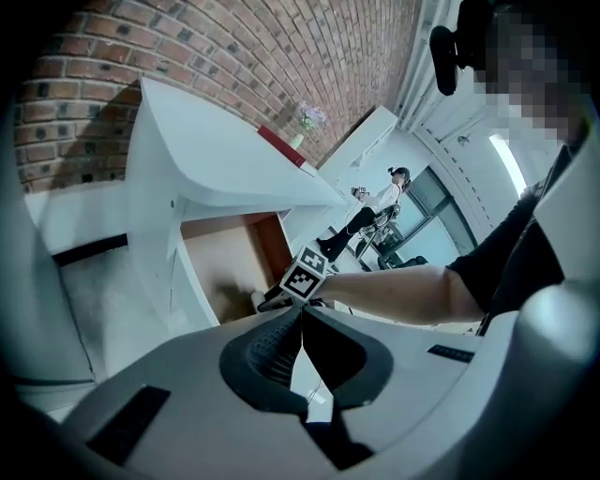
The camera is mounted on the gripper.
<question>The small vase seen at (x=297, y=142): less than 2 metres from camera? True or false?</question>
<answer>True</answer>
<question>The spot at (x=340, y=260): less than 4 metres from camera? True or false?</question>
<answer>True</answer>
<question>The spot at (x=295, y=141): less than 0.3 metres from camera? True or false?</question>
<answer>False</answer>
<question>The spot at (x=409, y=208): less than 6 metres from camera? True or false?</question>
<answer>True</answer>
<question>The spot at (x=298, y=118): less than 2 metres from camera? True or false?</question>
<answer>True</answer>
